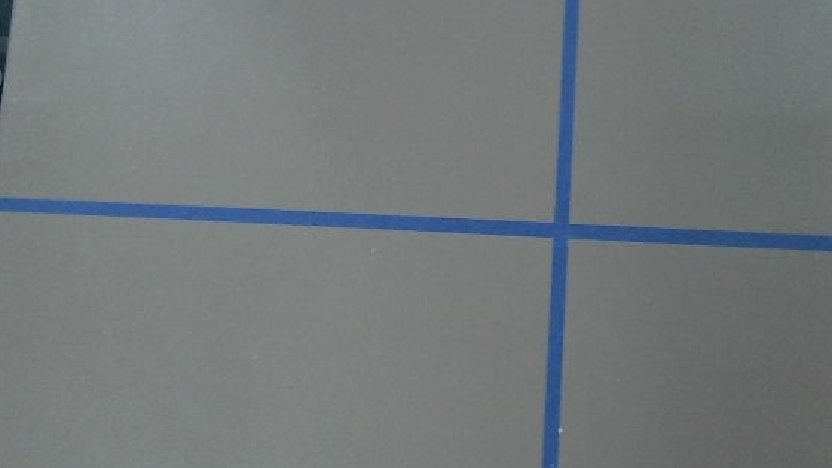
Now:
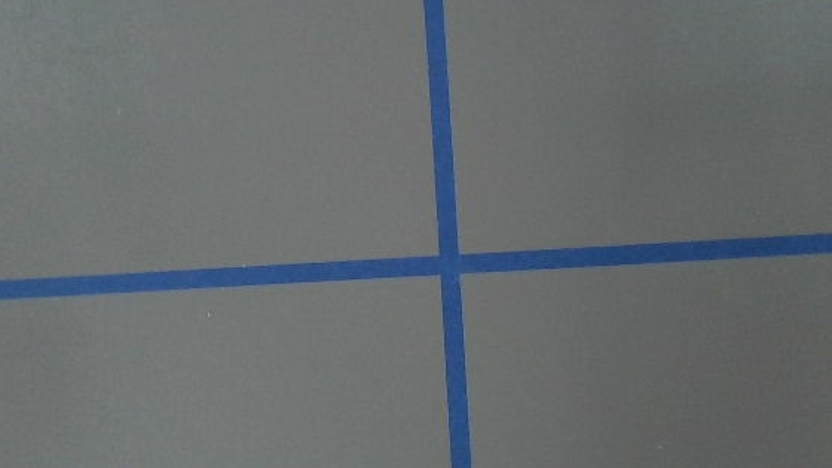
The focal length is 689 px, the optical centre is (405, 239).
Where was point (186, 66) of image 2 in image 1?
[375, 60]
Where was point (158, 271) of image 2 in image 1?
[336, 211]
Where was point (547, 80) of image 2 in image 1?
[649, 100]
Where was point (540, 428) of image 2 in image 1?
[618, 364]
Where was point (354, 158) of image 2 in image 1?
[495, 142]
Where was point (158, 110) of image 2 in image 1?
[350, 91]
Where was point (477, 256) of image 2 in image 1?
[583, 226]
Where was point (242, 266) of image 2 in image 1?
[401, 214]
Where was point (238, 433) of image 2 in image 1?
[384, 341]
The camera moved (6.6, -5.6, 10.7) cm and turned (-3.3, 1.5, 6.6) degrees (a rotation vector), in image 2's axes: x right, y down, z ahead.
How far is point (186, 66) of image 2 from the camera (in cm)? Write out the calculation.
Match in image 1: (375, 60)
Lens distortion: small
Without the rotation = (375, 60) rotated by (3.3, -1.5, -6.6) degrees = (333, 22)
Parallax in x = 333 - 186 = 147 px
Pixels from centre = 333 - 405 = -72 px
Depth = (focal length · move right - pixels from centre · move ahead) / parallax = (689 · 6.6 - (-72) · 10.7) / 147 = (4547.4 - (-770.4)) / 147 = 5317.8 / 147 = 36.2 cm
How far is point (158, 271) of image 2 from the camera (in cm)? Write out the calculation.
Match in image 1: (336, 211)
Lens distortion: small
Without the rotation = (336, 211) rotated by (3.3, -1.5, -6.6) degrees = (312, 180)
Parallax in x = 312 - 158 = 154 px
Pixels from centre = 312 - 405 = -93 px
Depth = (focal length · move right - pixels from centre · move ahead) / parallax = (689 · 6.6 - (-93) · 10.7) / 154 = (4547.4 - (-995.1)) / 154 = 5542.5 / 154 = 36.0 cm
